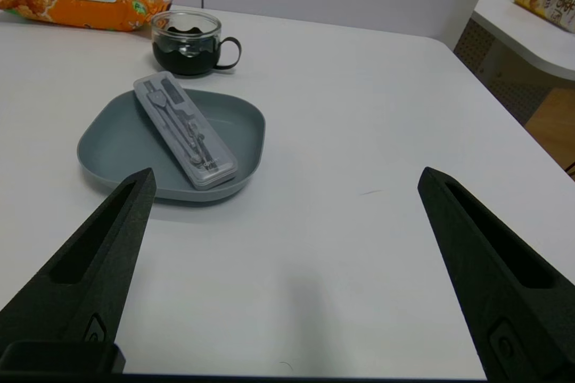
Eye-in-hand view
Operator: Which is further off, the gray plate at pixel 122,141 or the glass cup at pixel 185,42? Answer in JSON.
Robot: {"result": "glass cup"}
